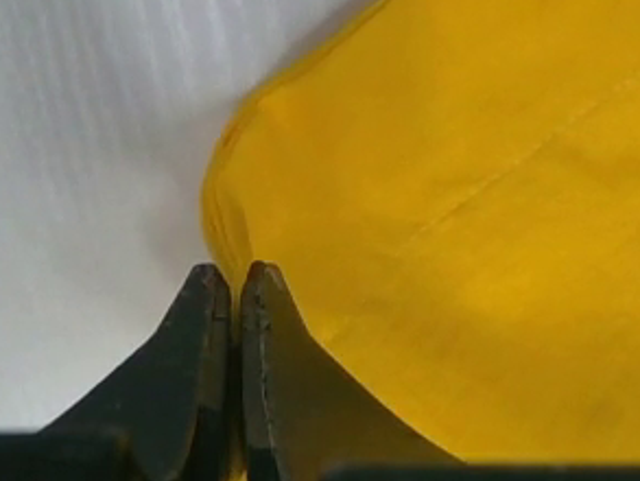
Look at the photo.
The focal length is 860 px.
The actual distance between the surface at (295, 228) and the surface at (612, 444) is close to 0.08 metres.
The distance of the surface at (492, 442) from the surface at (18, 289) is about 0.10 metres.
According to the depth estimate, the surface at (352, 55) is 0.15 metres from the camera.
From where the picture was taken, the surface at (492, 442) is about 0.18 metres away.
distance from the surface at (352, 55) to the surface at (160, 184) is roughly 0.04 metres
